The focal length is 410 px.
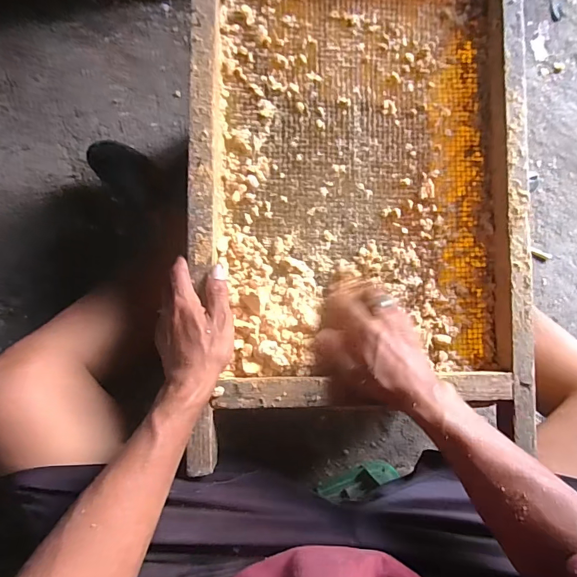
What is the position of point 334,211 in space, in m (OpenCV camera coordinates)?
(0.067, -0.098, 0.561)

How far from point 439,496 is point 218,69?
61.1 cm

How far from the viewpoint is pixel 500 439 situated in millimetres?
378

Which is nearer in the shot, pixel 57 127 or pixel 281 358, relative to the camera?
pixel 281 358

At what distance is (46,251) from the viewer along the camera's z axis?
2.845 feet

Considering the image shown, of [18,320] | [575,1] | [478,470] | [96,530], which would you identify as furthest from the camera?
[575,1]

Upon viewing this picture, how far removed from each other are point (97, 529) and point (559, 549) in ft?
1.250

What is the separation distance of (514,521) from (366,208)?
40.1 cm

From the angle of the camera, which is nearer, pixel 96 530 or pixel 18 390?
pixel 96 530

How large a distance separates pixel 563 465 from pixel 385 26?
63.2 centimetres

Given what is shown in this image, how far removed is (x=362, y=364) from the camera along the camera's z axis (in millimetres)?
437

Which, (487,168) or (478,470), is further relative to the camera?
(487,168)

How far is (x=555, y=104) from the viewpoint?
97.7cm

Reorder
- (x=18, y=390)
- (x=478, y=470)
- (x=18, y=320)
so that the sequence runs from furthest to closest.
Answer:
(x=18, y=320) > (x=18, y=390) > (x=478, y=470)

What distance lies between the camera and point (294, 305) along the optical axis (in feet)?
1.725

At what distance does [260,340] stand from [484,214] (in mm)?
344

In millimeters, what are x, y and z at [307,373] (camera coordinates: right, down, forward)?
(27, 106, 493)

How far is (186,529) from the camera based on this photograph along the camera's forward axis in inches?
15.92

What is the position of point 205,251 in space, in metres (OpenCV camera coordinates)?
(-0.090, -0.038, 0.489)

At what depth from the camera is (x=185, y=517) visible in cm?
41.2

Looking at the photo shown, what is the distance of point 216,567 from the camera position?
416 millimetres

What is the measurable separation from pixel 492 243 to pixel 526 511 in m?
0.333

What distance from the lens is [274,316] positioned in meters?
0.517
